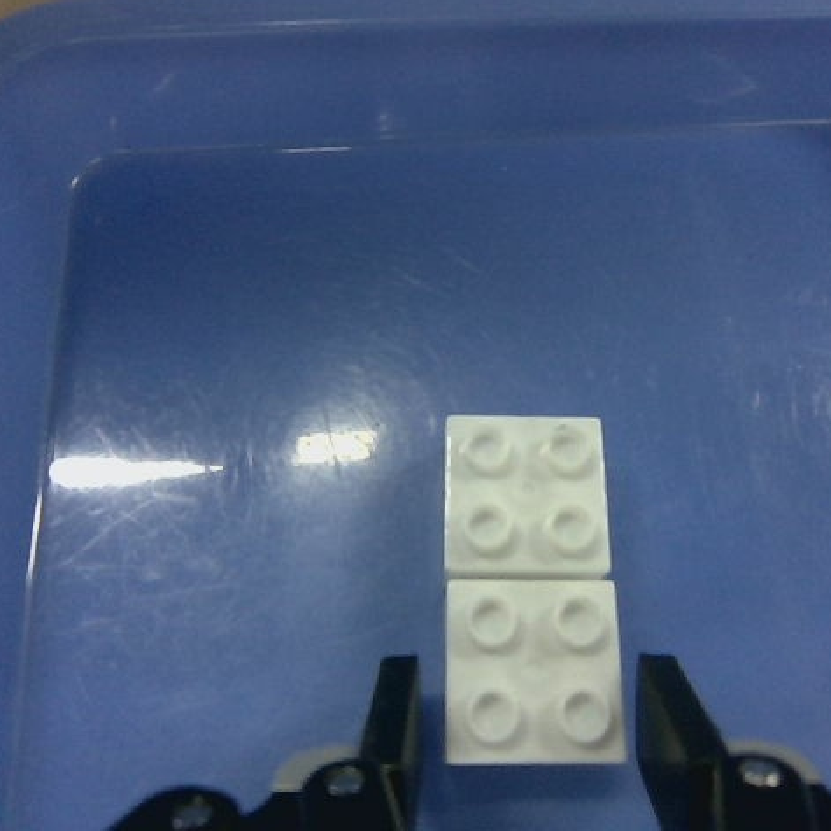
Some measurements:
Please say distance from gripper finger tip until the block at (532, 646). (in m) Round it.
0.02 m.

